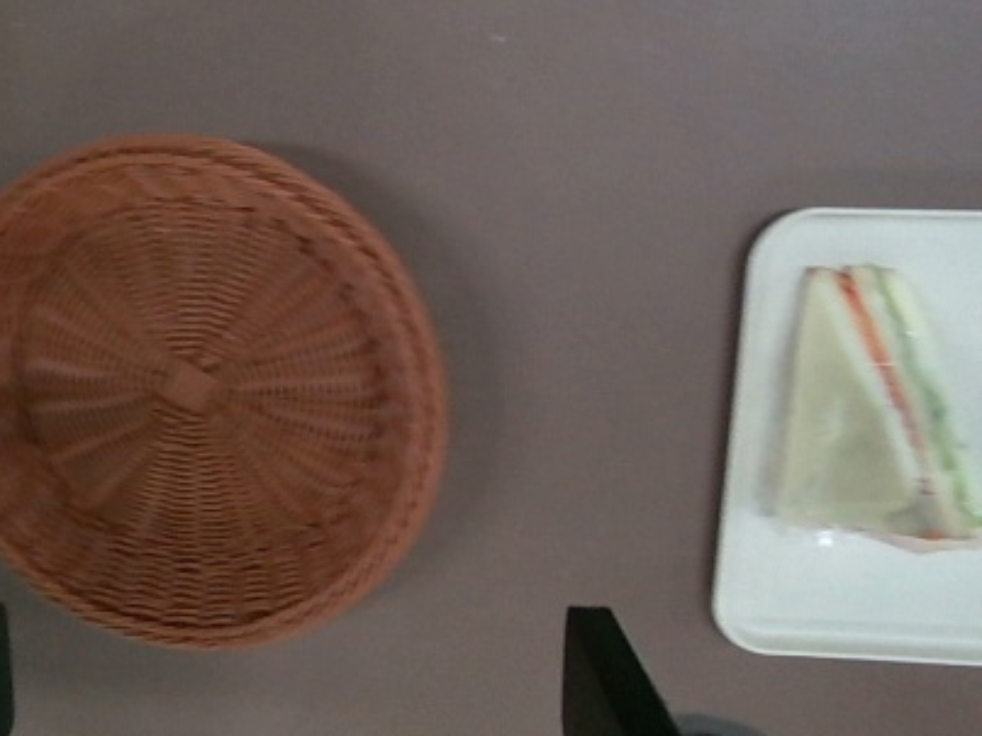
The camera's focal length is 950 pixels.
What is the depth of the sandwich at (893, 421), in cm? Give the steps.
Physical size ≈ 13.9 cm
Opposite edges: (879, 533), (911, 294)
Size in pixels = √((911 - 879)² + (533 - 294)²) = 241 px
Depth = focal length · physical size / size in pixels = 950 · 13.9 / 241 = 54.8 cm
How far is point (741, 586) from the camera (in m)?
0.554
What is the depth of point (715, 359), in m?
0.527
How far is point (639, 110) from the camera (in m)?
0.500
